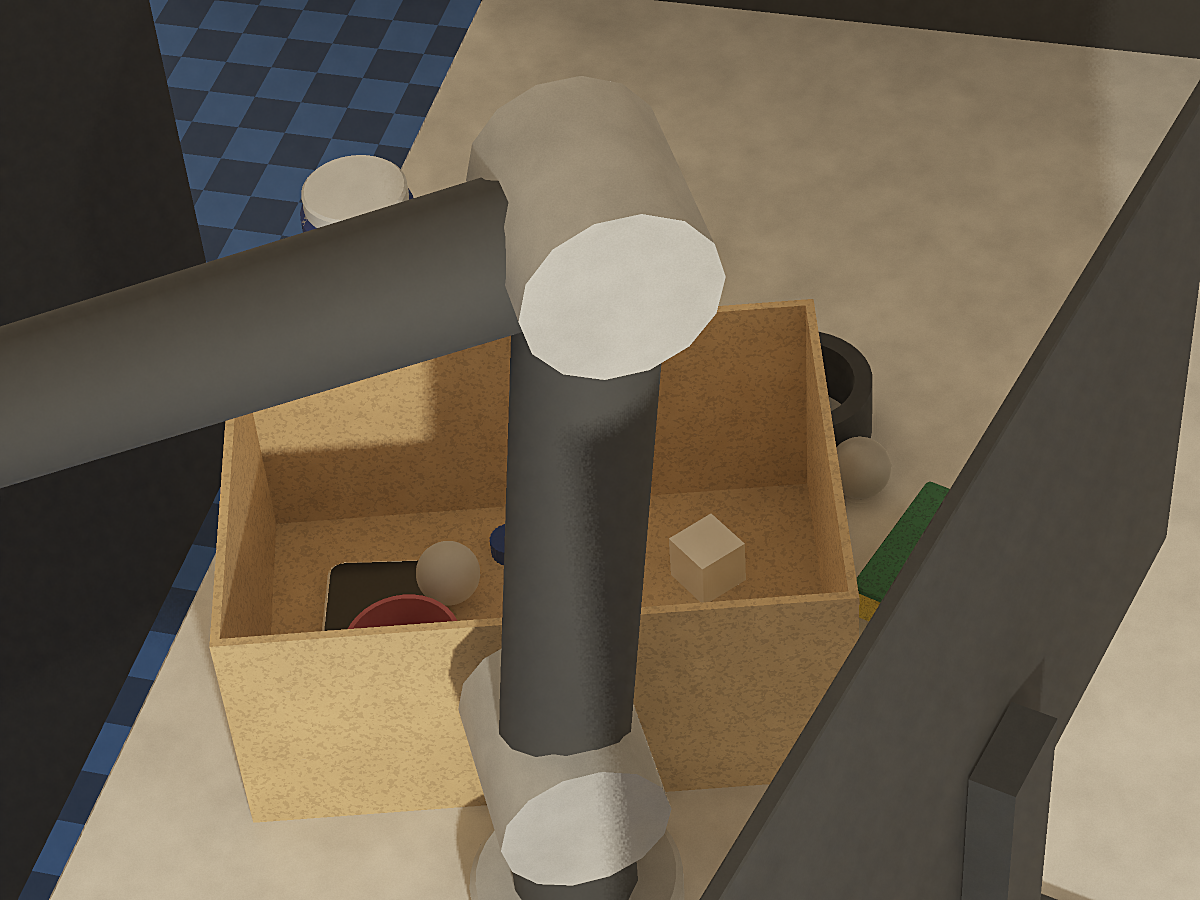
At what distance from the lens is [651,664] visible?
1.61 metres

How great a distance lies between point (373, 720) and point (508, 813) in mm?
180

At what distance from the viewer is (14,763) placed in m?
2.41

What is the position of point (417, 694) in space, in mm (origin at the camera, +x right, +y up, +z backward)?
(-109, -146, -1622)

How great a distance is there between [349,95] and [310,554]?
149.3cm

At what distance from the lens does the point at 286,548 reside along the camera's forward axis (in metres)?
1.86

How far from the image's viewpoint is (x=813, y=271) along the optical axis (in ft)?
6.67

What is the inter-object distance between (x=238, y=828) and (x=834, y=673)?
15.31 inches

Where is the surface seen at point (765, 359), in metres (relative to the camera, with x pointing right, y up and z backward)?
(0.109, 0.060, -1.791)

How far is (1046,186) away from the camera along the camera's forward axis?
2087mm

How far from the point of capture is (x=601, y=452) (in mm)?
1324

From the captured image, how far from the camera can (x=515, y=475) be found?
1360mm

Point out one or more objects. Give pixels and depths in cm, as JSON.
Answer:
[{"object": "cube", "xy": [707, 559], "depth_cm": 178.4}]

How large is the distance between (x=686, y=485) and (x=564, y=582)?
0.49m

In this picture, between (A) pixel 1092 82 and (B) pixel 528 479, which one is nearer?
(B) pixel 528 479

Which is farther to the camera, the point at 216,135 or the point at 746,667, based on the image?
the point at 216,135

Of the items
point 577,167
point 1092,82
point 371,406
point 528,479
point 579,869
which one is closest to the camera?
point 577,167

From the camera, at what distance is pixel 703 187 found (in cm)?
211.0
